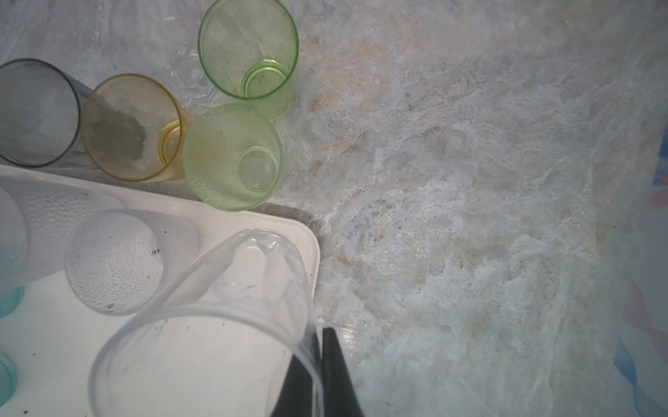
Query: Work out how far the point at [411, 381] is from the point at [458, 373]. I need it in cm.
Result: 5
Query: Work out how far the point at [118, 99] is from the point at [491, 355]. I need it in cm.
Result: 43
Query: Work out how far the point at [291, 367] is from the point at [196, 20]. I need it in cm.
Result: 31
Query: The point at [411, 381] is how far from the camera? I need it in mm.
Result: 262
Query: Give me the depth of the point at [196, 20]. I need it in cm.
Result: 25
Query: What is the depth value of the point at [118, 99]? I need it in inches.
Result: 7
